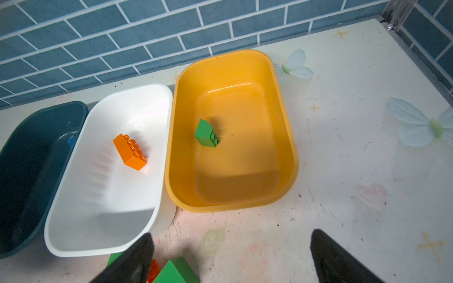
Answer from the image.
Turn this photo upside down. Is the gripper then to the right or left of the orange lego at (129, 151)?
Left
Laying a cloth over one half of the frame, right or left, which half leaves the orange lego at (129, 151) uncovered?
Right
